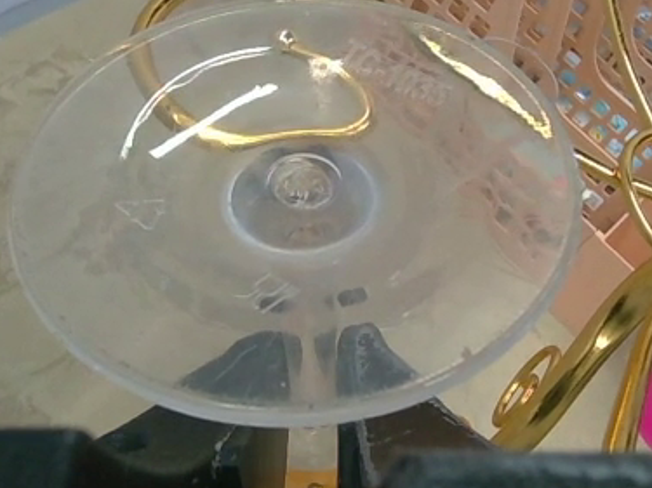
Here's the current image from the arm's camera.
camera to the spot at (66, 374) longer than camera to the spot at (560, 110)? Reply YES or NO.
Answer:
NO
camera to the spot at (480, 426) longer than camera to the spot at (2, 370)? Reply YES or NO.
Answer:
YES
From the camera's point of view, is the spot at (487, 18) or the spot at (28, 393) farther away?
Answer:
The spot at (487, 18)
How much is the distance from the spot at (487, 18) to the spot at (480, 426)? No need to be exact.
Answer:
281 mm
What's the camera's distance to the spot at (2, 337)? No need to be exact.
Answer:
406 mm
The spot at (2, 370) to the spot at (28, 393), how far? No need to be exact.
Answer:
20 mm
